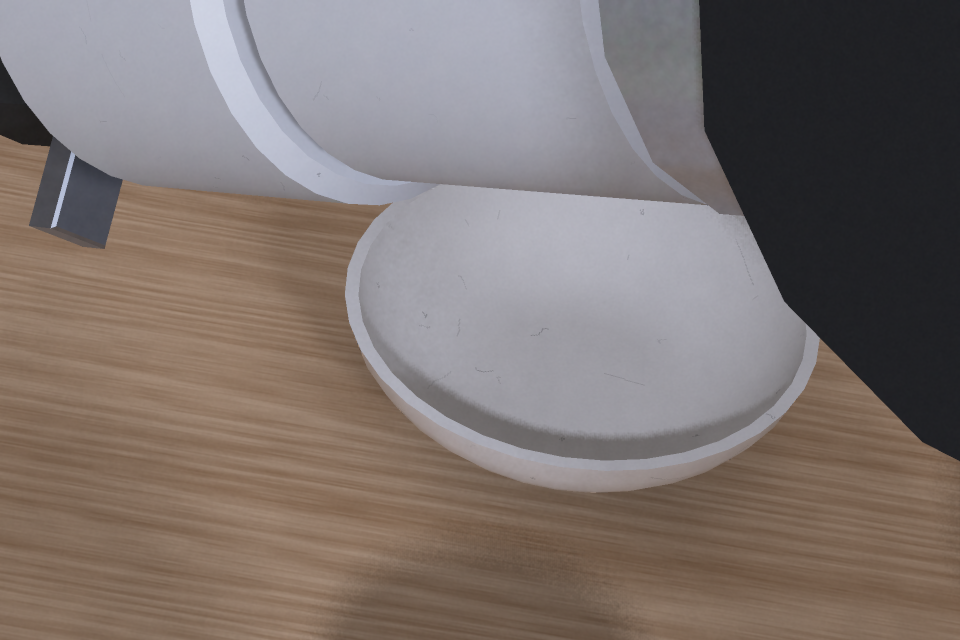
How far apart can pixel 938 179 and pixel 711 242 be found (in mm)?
327

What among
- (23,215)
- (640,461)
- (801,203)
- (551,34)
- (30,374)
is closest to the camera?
(801,203)

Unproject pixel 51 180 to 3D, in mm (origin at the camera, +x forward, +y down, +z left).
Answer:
(364, -21, 65)

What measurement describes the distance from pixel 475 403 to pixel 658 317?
54 mm

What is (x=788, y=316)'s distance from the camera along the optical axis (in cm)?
54.7

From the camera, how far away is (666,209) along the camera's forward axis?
1.880 feet

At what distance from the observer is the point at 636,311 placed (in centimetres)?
57.0

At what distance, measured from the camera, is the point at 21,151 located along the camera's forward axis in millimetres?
603

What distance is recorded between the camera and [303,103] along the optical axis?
1.051 feet

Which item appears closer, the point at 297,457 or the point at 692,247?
the point at 297,457

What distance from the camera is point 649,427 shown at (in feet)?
1.78

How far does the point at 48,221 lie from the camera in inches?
14.24

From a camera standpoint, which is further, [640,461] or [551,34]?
[640,461]

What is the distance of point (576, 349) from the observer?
55.9 cm

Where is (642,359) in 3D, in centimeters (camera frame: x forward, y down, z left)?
(55.9, 0.9, -3.8)

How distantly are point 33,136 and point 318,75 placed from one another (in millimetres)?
90

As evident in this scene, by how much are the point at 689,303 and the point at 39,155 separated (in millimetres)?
167

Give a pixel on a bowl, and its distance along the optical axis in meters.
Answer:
(576,333), 0.564 meters
